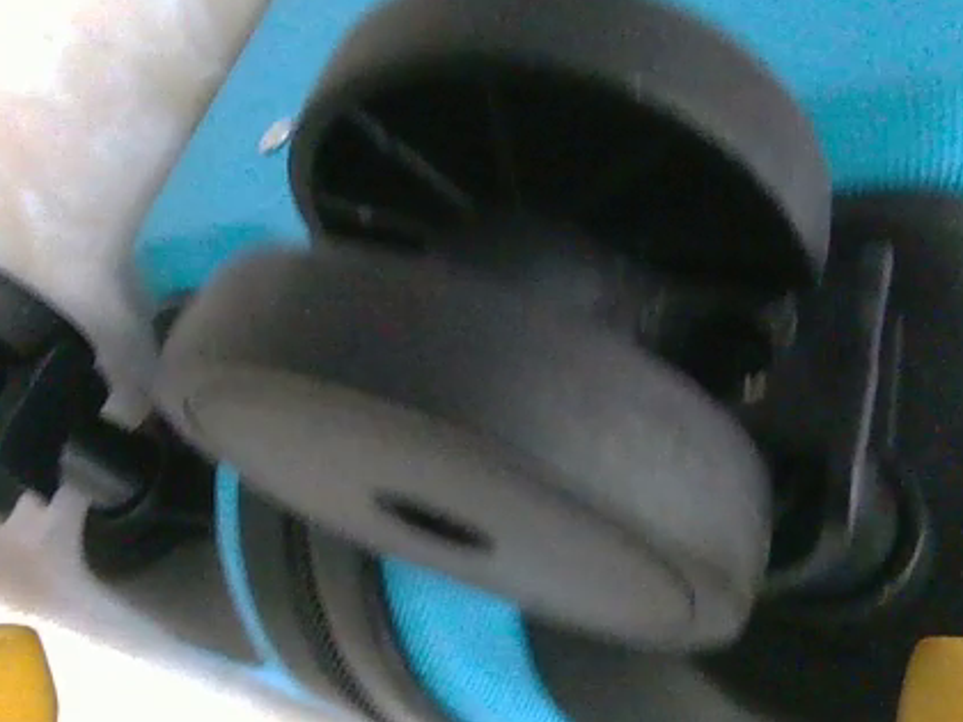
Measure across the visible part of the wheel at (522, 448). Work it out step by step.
True span ≈ 5.1 cm
Edge pixels: (184, 313), (767, 546)
Span in pixels = √((767 - 184)² + (546 - 313)²) = 628 px
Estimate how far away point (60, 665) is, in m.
0.232
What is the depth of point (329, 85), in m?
0.086
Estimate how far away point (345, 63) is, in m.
0.085
